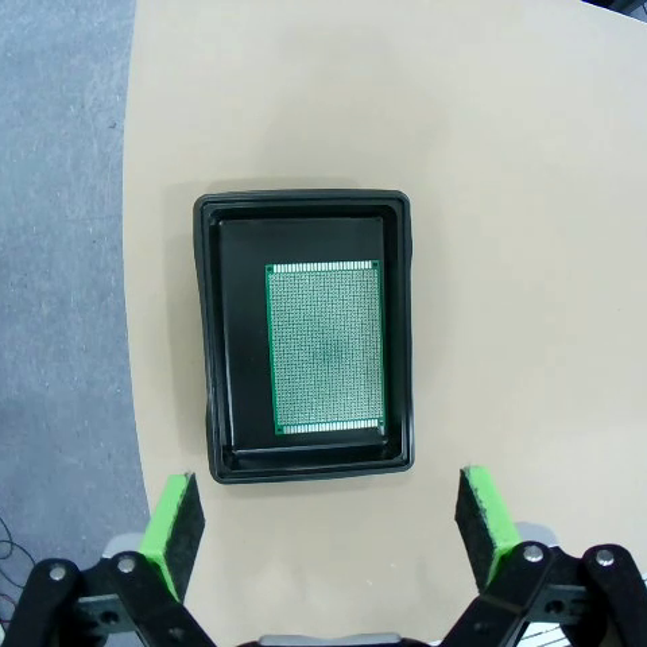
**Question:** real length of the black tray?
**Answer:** Around 190 millimetres long.

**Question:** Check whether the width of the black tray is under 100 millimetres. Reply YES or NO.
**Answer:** NO

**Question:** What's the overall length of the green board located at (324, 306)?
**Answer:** close to 118 millimetres

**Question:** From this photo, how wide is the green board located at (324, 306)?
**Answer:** 79 millimetres wide.

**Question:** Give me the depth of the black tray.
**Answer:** That's 324 millimetres.

